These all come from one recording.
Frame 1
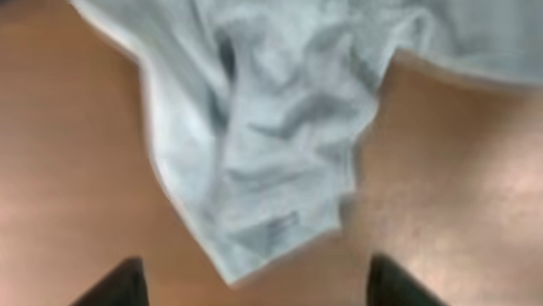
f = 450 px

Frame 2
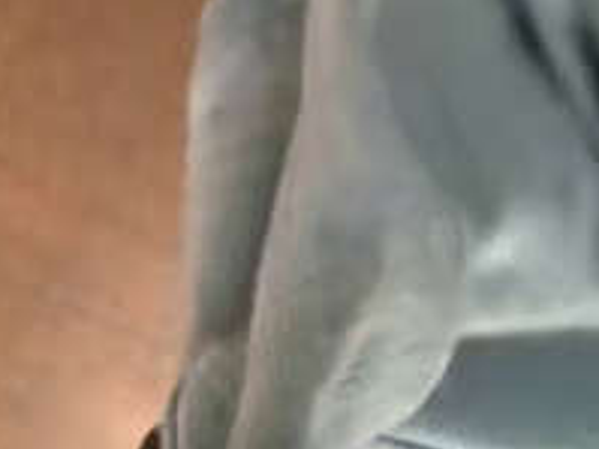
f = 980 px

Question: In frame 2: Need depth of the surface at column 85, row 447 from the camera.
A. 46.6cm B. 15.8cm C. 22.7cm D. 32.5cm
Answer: C. 22.7cm

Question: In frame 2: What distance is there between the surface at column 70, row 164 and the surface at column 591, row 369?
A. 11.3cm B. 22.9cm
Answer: A. 11.3cm

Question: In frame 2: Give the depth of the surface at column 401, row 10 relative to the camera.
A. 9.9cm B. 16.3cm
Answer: B. 16.3cm

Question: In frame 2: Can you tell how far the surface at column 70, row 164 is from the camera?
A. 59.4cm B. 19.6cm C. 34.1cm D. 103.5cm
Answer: B. 19.6cm

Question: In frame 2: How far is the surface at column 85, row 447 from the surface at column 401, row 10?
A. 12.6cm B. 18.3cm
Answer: A. 12.6cm

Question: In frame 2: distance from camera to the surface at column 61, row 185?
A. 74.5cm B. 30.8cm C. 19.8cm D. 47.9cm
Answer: C. 19.8cm

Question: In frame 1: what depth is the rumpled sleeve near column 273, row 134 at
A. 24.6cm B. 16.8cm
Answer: A. 24.6cm

